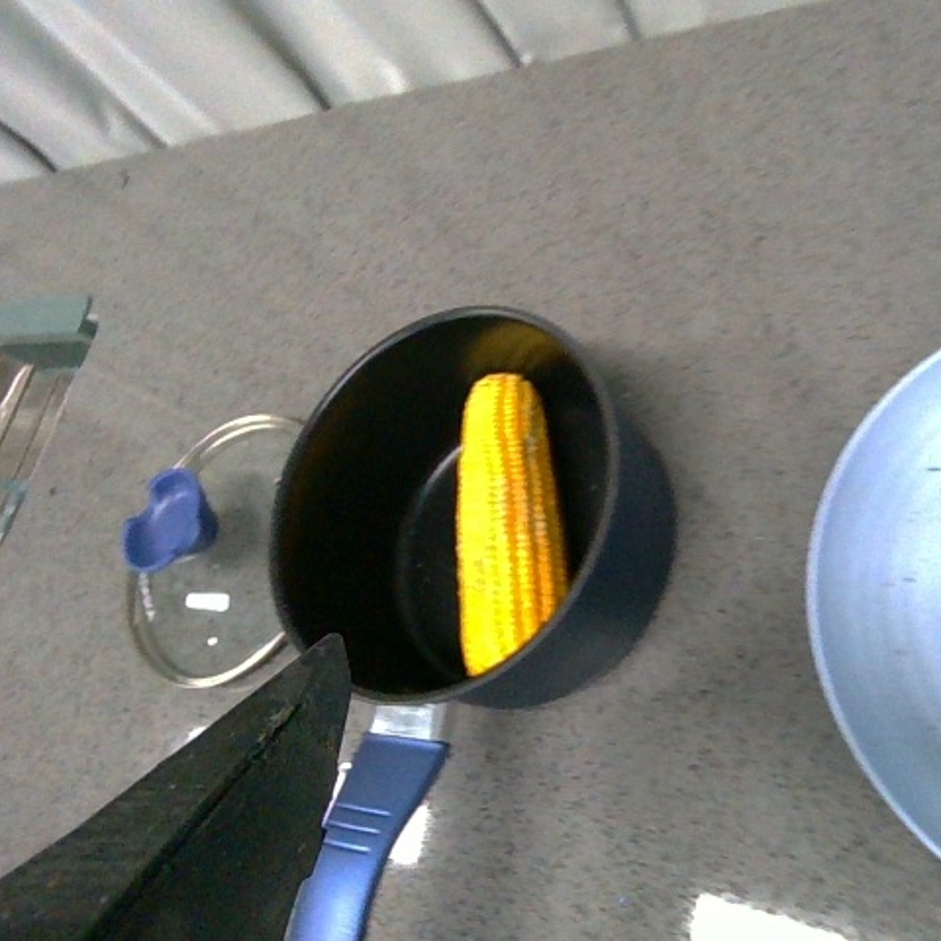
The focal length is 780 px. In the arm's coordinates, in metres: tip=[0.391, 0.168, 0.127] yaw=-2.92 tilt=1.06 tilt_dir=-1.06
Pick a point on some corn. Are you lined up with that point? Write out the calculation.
Corn: pixel (512, 553)
Going straight down, the gripper lands at: (875, 792)
Gap right in the image ≈ -0.134 m
Gap up in the image ≈ 0.099 m
Image right, in the arm's axes = (cos(yaw), sin(yaw)) = (cos(-2.92), sin(-2.92)) = (-0.976, -0.220)
Image up, in the arm's axes = (-sin(yaw), cos(yaw)) = (0.220, -0.976)
Move = gap right · image right + gap up · image up = -0.134 · (-0.976, -0.220) + 0.099 · (0.220, -0.976) = (0.153, -0.067) m
Target = tip + move = (0.391, 0.168) + (0.153, -0.067) = (0.544, 0.101) m
Length of the move = √(0.153² + (-0.067)²) = 0.167 m
Lined up (within 0.02 m)? 0.167 ≥ 0.02, so no
